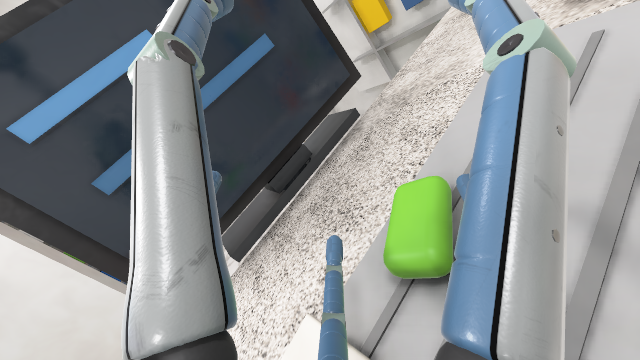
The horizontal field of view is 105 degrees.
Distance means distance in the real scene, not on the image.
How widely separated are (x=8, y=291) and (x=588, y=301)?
3.51 meters

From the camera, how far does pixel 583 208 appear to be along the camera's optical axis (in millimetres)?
188

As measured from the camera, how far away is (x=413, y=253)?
0.21m

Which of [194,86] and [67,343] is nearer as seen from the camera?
[194,86]

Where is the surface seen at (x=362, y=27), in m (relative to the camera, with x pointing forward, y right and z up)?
(2.063, 0.353, 1.267)

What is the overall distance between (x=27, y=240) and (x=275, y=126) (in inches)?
120.43

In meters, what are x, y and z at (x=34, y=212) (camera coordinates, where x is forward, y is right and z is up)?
(0.387, -0.445, -0.051)

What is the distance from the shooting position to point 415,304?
218mm

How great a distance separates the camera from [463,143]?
316 millimetres

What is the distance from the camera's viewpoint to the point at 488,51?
66 mm

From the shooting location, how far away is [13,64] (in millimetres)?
356

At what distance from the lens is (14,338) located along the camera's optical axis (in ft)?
7.00

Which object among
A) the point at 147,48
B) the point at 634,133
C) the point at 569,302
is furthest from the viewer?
the point at 634,133

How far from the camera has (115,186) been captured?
16.67 inches

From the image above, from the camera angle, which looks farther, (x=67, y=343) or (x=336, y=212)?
(x=67, y=343)

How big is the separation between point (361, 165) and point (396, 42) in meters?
2.04

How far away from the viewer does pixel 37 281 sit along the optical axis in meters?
2.18

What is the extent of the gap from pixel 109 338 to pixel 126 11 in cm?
329.5

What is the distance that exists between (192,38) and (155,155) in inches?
1.83

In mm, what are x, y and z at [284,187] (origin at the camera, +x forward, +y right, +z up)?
(589, -84, -18)

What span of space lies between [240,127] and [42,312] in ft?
10.27

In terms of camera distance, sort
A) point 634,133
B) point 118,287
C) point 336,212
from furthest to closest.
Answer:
point 118,287 > point 336,212 > point 634,133
